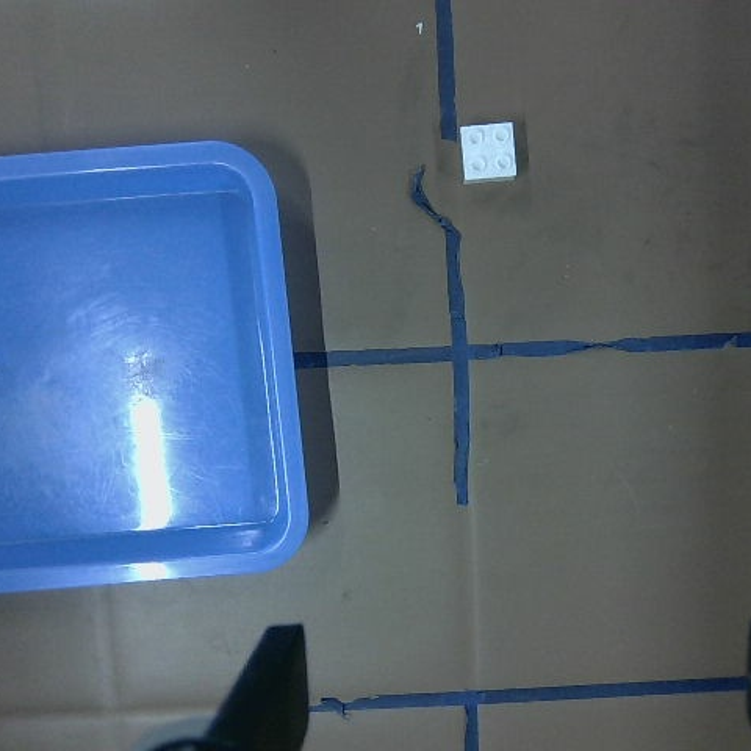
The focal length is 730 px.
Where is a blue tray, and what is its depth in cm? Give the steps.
Position in the image: (133, 445)
Endpoints: (106, 149), (139, 579)
Apparent span = √((139 − 106)² + (579 − 149)²) = 431 px
Actual span ≈ 26.0 cm
Depth = focal length × actual span ÷ apparent span = 730 × 26.0 ÷ 431 = 44.0 cm
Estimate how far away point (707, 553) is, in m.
0.491
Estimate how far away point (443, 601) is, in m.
0.490
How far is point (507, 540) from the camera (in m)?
0.486
